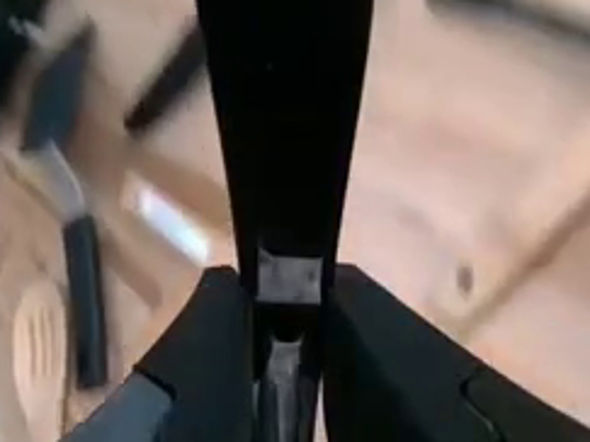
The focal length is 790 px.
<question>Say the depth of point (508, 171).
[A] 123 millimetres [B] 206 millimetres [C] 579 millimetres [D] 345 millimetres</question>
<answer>[D] 345 millimetres</answer>
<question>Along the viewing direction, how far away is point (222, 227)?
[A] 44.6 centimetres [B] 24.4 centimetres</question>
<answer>[A] 44.6 centimetres</answer>
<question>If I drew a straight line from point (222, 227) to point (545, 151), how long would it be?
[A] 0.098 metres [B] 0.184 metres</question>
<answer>[B] 0.184 metres</answer>
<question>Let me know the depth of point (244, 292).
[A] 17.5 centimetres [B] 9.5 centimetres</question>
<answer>[B] 9.5 centimetres</answer>
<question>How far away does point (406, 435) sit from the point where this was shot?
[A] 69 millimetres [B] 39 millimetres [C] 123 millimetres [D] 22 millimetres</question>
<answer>[A] 69 millimetres</answer>
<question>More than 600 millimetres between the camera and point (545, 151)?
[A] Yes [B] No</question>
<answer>[B] No</answer>
